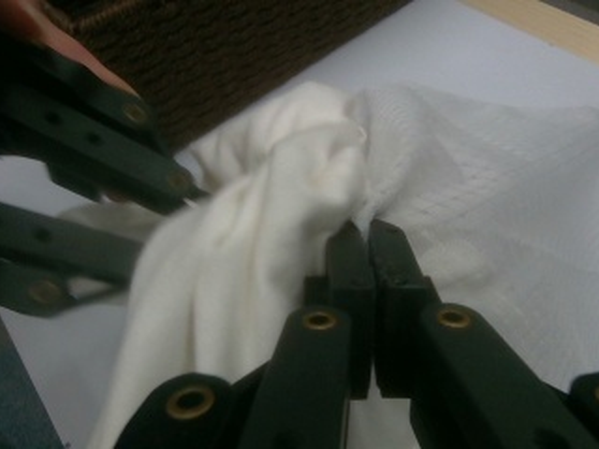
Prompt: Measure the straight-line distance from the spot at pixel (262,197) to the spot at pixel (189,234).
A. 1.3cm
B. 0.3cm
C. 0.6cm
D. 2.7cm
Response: D

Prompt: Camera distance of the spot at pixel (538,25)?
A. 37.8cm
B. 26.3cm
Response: A

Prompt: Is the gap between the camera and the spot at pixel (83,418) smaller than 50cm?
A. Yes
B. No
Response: A

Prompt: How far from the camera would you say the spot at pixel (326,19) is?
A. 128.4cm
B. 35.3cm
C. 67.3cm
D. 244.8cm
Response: B

